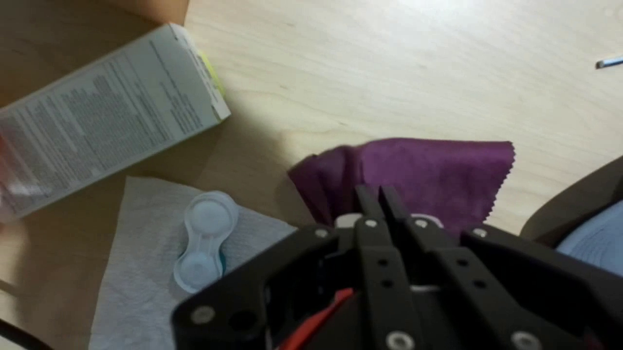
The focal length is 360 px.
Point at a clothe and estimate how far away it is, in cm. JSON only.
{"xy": [433, 170], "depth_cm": 20.4}
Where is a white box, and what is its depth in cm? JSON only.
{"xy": [112, 112], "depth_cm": 17.6}
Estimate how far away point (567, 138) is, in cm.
22.2
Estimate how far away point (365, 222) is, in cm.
12.9
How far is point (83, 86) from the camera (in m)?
0.172
